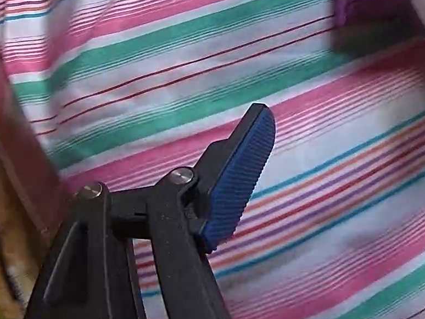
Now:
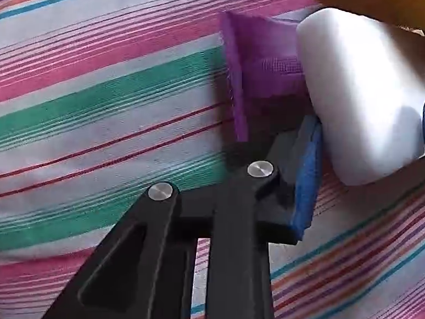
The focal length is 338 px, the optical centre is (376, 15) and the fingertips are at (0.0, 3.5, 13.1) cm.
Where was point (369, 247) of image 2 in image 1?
out of view
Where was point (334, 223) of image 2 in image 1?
[420, 101]
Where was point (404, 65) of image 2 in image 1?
out of view
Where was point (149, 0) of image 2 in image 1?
out of view
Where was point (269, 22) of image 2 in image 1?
out of view
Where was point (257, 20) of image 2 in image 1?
out of view
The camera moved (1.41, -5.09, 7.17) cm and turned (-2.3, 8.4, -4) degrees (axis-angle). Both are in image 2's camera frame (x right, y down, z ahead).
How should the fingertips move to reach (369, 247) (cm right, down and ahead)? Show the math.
Match in image 1: out of view, so can't triangulate
Estimated depth ~ 13.2 cm
Right of the camera ~ -0.3 cm
Down from the camera ~ 10.9 cm
Offset = (right, down, depth) - fingertips = (-0.3, 10.9, 13.2) - (0.0, 3.5, 13.1) = (-0.3, 7.4, 0.1) cm
Between the fingers? no
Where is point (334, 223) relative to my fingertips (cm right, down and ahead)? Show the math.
Match in image 1: (420, 101)
Lens distortion: too large to triangulate
Estimated depth ~ 13.2 cm
Right of the camera ~ -1.9 cm
Down from the camera ~ 9.5 cm
Offset = (right, down, depth) - fingertips = (-1.9, 9.5, 13.2) - (0.0, 3.5, 13.1) = (-1.9, 6.0, 0.1) cm
Between the fingers? no
